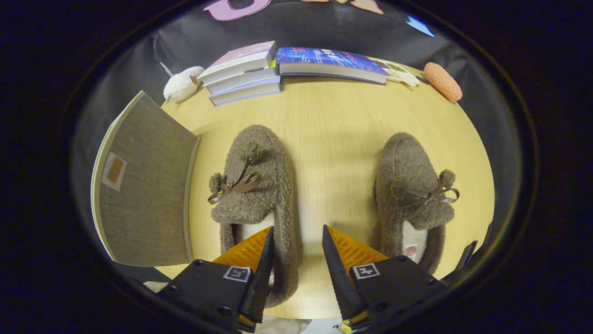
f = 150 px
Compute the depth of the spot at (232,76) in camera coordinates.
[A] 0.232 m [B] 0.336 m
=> A
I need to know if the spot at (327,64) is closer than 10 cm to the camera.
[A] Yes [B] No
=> B
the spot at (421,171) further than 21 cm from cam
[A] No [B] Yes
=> A
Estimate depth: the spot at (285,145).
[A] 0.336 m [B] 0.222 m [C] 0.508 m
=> B
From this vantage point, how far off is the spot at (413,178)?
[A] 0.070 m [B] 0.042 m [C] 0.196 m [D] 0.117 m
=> D
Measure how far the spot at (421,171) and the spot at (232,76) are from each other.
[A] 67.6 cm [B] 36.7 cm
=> B
